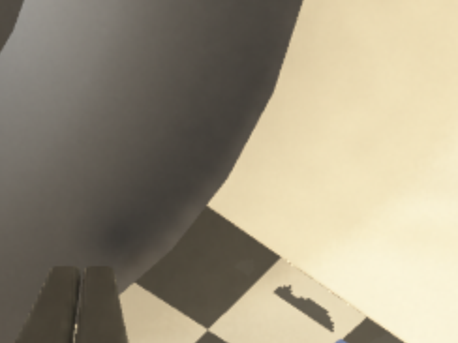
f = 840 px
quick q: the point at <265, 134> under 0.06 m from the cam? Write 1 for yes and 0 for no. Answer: 0
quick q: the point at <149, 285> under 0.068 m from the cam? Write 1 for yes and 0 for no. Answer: 0
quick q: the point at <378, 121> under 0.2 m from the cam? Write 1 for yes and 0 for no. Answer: 1
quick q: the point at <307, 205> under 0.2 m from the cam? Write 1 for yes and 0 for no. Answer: 1
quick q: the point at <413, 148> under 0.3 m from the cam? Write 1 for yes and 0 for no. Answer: 1
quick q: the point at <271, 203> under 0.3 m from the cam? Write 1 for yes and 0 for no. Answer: 1
